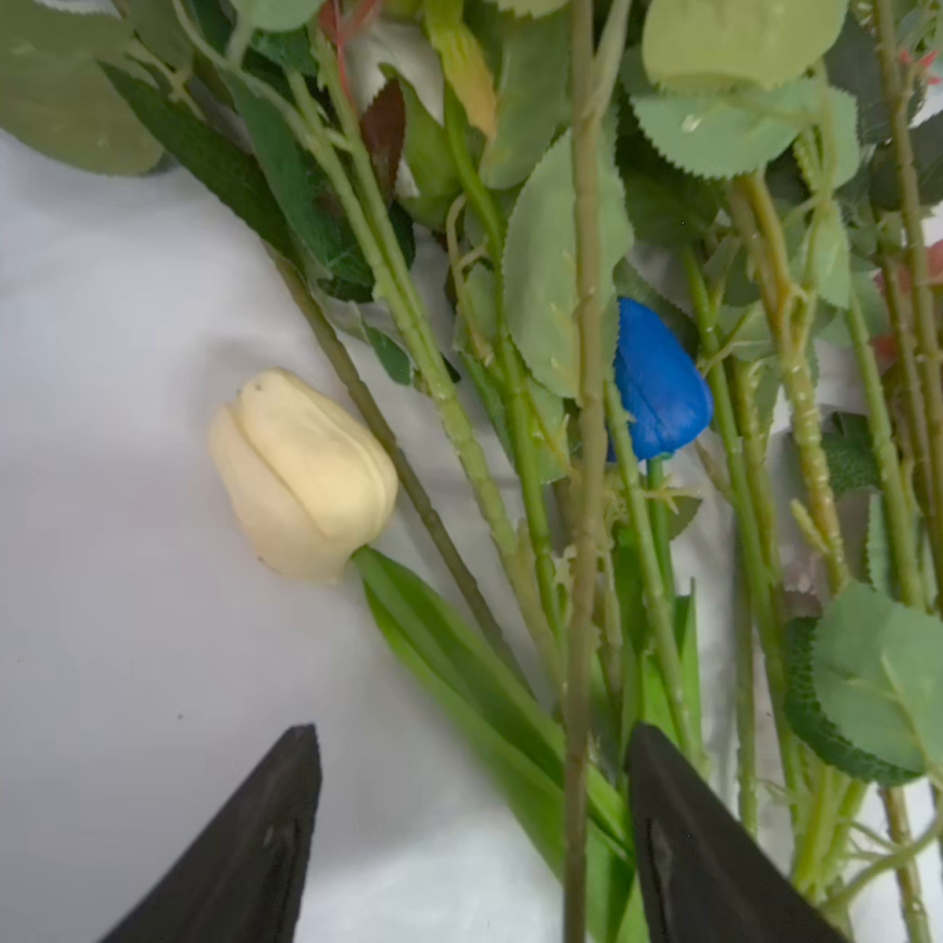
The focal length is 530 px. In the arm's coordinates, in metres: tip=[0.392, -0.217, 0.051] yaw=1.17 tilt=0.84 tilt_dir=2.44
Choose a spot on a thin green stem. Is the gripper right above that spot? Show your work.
Thin green stem: pixel (577, 719)
Where the gripper would land: (431, 732)
Error right in the picture ≈ 0.016 m
Error up in the picture ≈ 0.006 m
Picture right, in the arm's axes = (cos(yaw), sin(yaw)) = (cos(1.17), sin(1.17)) = (0.390, 0.921)
Picture up, in the arm's axes = (-sin(yaw), cos(yaw)) = (-0.921, 0.390)
Move = error right × picture right + error up × picture up = 0.016 × (0.390, 0.921) + 0.006 × (-0.921, 0.390) = (0.001, 0.017) m
New position = tip + move = (0.392, -0.217) + (0.001, 0.017) = (0.393, -0.200) m
Distance to move = √(0.001² + 0.017²) = 0.017 m
Lined up (within 0.02 m)? 0.017 < 0.02, so yes
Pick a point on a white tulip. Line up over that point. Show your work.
White tulip: pixel (301, 478)
Where the gripper would land: (431, 732)
Error right in the picture ≈ -0.035 m
Error up in the picture ≈ 0.046 m
Picture right, in the arm's axes = (cos(yaw), sin(yaw)) = (cos(1.17), sin(1.17)) = (0.390, 0.921)
Picture up, in the arm's axes = (-sin(yaw), cos(yaw)) = (-0.921, 0.390)
Move = error right × picture right + error up × picture up = -0.035 × (0.390, 0.921) + 0.046 × (-0.921, 0.390) = (-0.056, -0.014) m
New position = tip + move = (0.392, -0.217) + (-0.056, -0.014) = (0.336, -0.231) m
Distance to move = √((-0.056)² + (-0.014)²) = 0.058 m
Lined up to begin with (within 0.02 m)? 0.058 ≥ 0.02, so no
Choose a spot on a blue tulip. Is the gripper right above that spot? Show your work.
Blue tulip: pixel (658, 393)
Where the gripper would land: (431, 732)
Error right in the picture ≈ 0.048 m
Error up in the picture ≈ 0.074 m
Picture right, in the arm's axes = (cos(yaw), sin(yaw)) = (cos(1.17), sin(1.17)) = (0.390, 0.921)
Picture up, in the arm's axes = (-sin(yaw), cos(yaw)) = (-0.921, 0.390)
Move = error right × picture right + error up × picture up = 0.048 × (0.390, 0.921) + 0.074 × (-0.921, 0.390) = (-0.049, 0.073) m
New position = tip + move = (0.392, -0.217) + (-0.049, 0.073) = (0.343, -0.144) m
Distance to move = √((-0.049)² + 0.073²) = 0.088 m
Lined up (within 0.02 m)? 0.088 ≥ 0.02, so no
